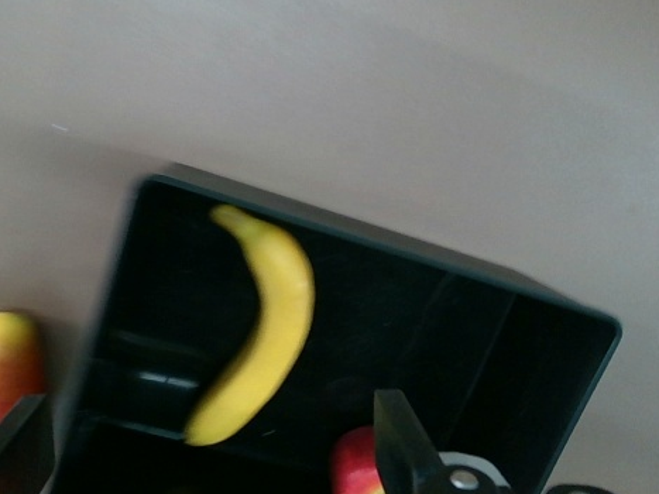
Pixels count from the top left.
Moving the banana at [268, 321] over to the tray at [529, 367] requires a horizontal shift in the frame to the right.
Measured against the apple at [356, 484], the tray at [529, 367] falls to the right in the image.
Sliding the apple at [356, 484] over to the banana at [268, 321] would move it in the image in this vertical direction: up.
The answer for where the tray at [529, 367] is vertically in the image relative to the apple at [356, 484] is up.
